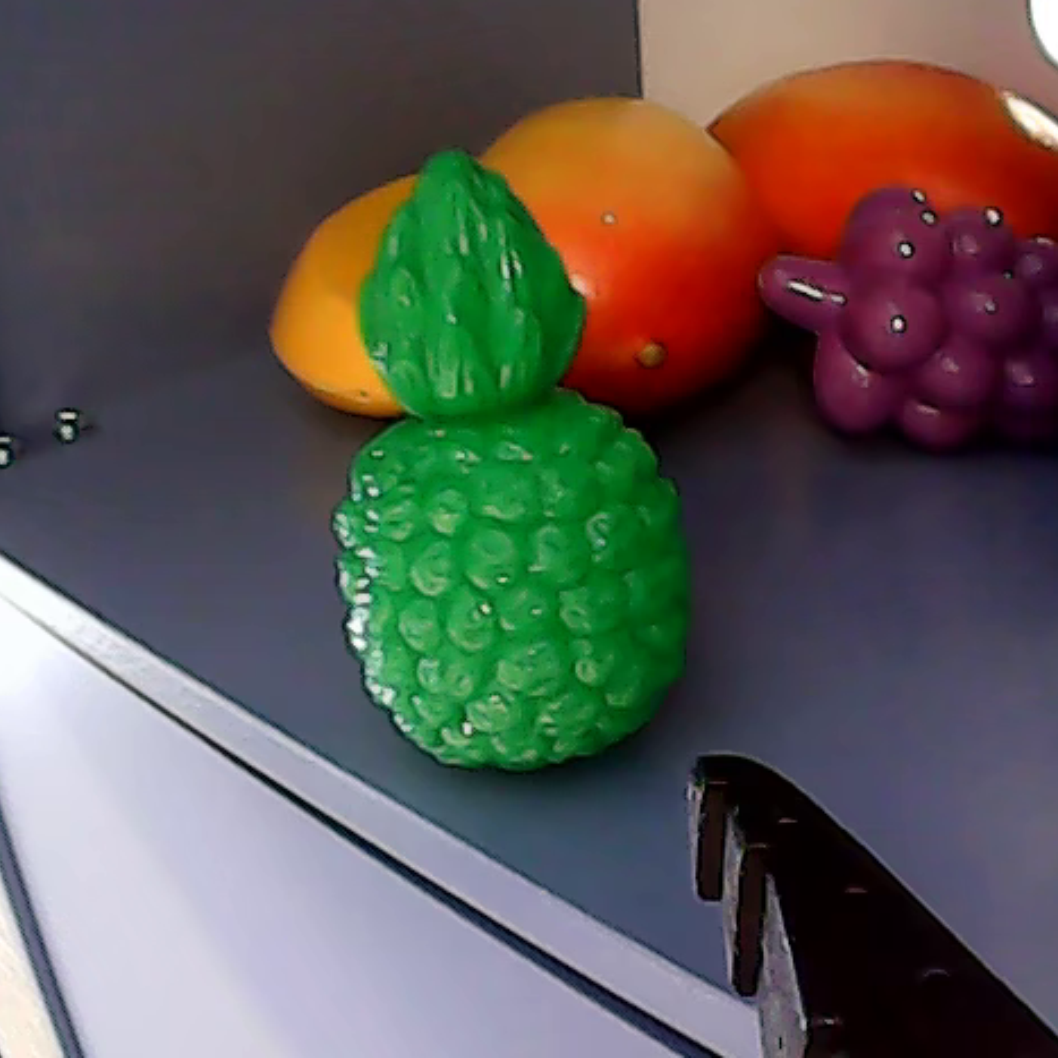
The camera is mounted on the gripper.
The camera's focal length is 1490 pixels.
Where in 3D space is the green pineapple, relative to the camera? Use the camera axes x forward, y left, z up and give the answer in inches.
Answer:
(6.5, 0.2, -0.1)
